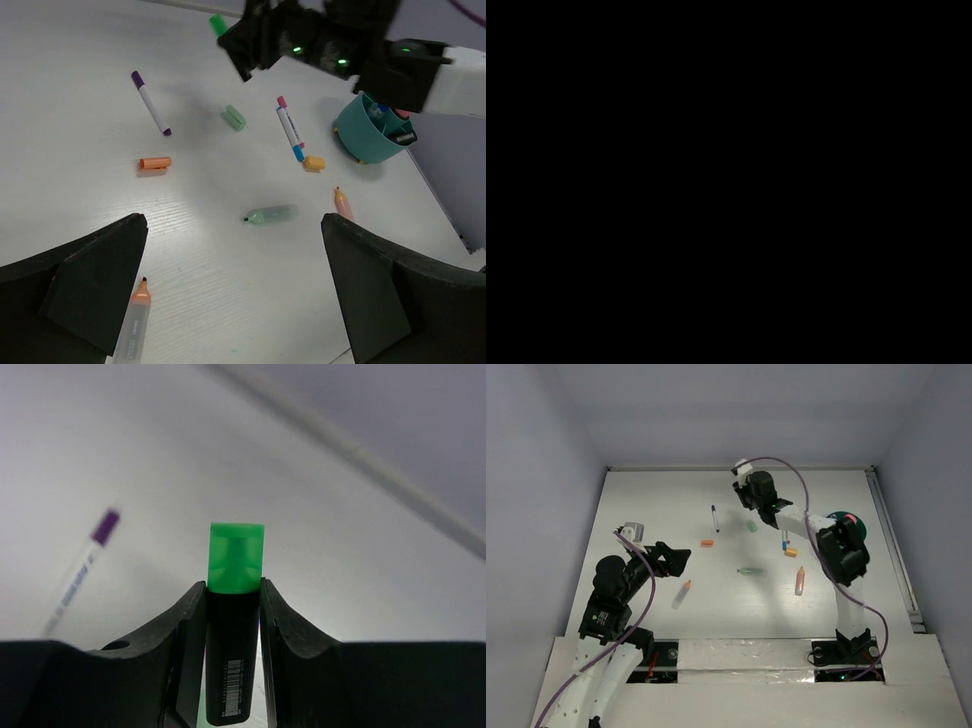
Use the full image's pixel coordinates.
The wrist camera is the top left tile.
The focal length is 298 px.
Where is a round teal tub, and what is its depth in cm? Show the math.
Location: (372, 137)
Endpoints: (348, 104), (396, 153)
Apparent size = √((396 - 348)² + (153 - 104)²) = 69 px
Real size ≈ 13.9 cm
Depth = focal length · real size / apparent size = 298 · 13.9 / 69 = 60.0 cm
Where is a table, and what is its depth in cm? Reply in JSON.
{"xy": [235, 288], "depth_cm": 39.4}
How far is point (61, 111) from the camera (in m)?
0.391
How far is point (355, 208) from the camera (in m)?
0.573
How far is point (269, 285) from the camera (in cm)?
41.8
